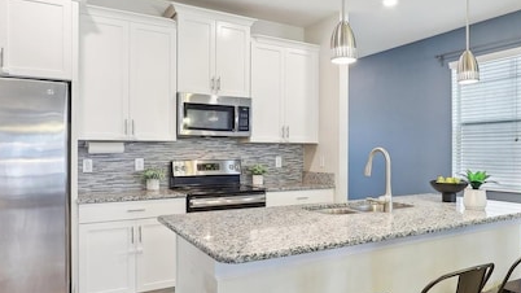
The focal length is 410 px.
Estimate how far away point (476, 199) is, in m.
2.520
